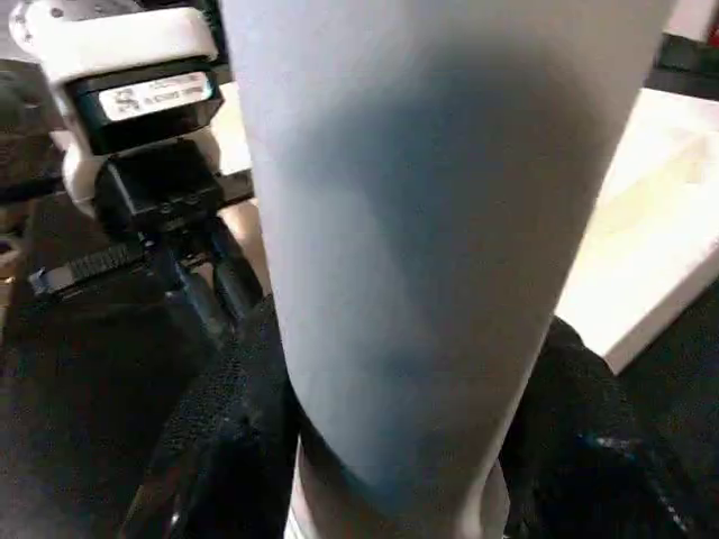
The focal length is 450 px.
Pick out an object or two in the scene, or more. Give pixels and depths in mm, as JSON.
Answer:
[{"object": "pale tube", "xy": [428, 226], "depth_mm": 48}]

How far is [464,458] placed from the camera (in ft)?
0.231

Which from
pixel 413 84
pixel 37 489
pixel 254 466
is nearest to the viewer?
pixel 413 84

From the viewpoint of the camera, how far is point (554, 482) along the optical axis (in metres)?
0.065

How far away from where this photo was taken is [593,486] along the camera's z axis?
6.0 cm

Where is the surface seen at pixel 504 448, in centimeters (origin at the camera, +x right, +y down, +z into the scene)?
(2.6, 3.1, 7.8)

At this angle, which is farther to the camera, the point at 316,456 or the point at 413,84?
the point at 316,456

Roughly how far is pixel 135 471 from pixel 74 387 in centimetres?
5.8

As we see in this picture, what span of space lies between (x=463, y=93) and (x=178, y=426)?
0.056 metres

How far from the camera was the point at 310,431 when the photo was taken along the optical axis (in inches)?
2.92

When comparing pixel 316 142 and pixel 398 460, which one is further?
pixel 398 460

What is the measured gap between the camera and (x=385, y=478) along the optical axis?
0.072 meters

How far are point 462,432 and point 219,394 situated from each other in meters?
0.037

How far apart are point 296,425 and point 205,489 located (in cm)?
2.2

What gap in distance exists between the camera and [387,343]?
0.058 meters

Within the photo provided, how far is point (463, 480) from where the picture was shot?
0.243 feet

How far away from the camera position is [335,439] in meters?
0.071

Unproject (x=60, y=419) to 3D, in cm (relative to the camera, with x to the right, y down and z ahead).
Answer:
(-12.8, 6.4, 19.2)
